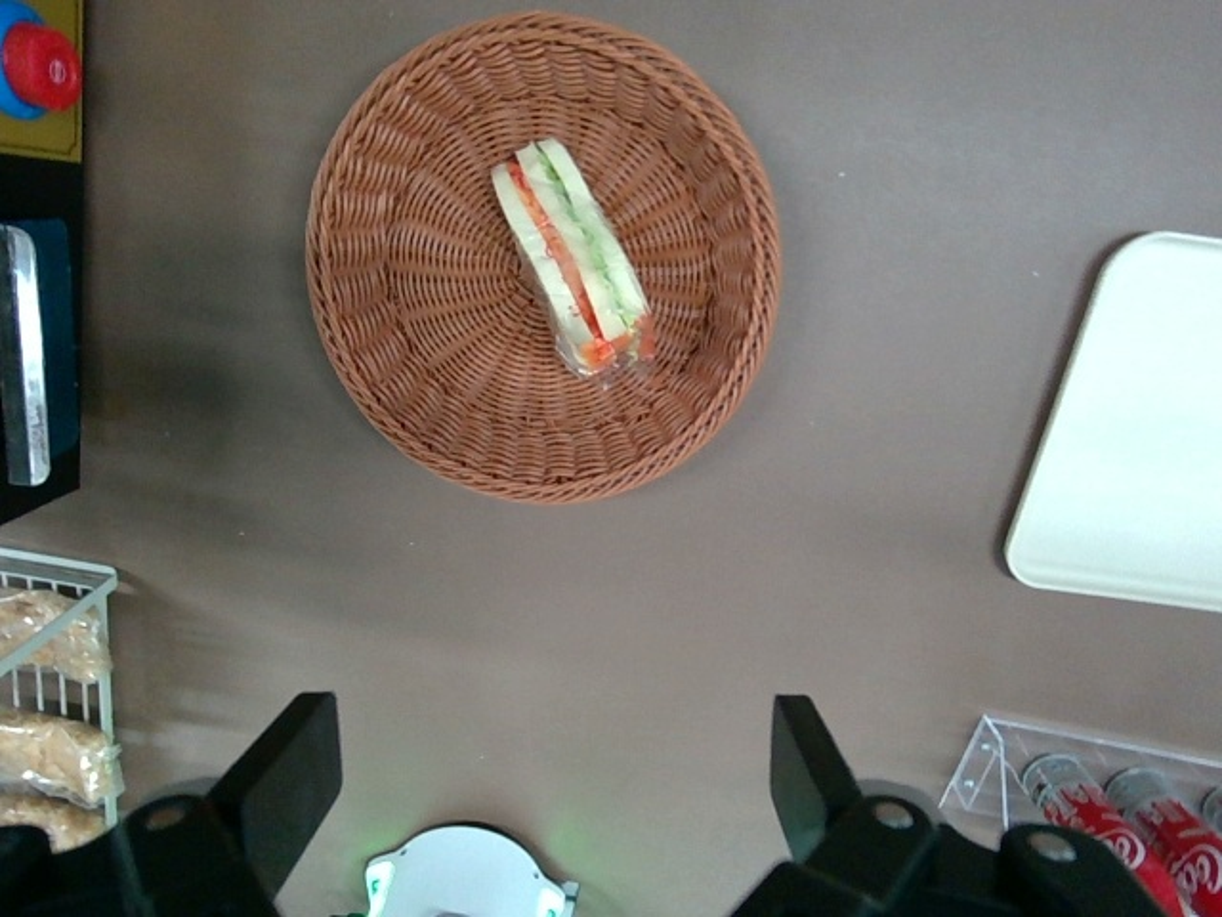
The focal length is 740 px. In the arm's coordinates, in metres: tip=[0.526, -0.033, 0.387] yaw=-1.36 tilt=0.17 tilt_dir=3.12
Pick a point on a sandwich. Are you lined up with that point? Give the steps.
Sandwich: at (573, 256)
Going straight down, the gripper lands at: (614, 371)
Error right in the picture: about -0.019 m
Error up in the picture: about 0.081 m
Picture right, in the arm's axes = (cos(yaw), sin(yaw)) = (cos(-1.36), sin(-1.36)) = (0.209, -0.978)
Picture up, in the arm's axes = (-sin(yaw), cos(yaw)) = (0.978, 0.209)
Move = error right * picture right + error up * picture up = -0.019 * (0.209, -0.978) + 0.081 * (0.978, 0.209) = (0.075, 0.036) m
Target = tip + move = (0.526, -0.033) + (0.075, 0.036) = (0.601, 0.003) m
Length of the move = sqrt(0.075^2 + 0.036^2) = 0.083 m
Lined up (within 0.02 m)? 0.083 >= 0.02, so no
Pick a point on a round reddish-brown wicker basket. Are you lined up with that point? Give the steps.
Round reddish-brown wicker basket: at (411, 392)
Going straight down, the gripper lands at: (614, 371)
Error right in the picture: about -0.140 m
Error up in the picture: about -0.011 m
Picture right, in the arm's axes = (cos(yaw), sin(yaw)) = (cos(-1.36), sin(-1.36)) = (0.209, -0.978)
Picture up, in the arm's axes = (-sin(yaw), cos(yaw)) = (0.978, 0.209)
Move = error right * picture right + error up * picture up = -0.140 * (0.209, -0.978) + (-0.011) * (0.978, 0.209) = (-0.040, 0.135) m
Target = tip + move = (0.526, -0.033) + (-0.040, 0.135) = (0.486, 0.102) m
Length of the move = sqrt((-0.040)^2 + 0.135^2) = 0.141 m
Lined up (within 0.02 m)? 0.141 >= 0.02, so no
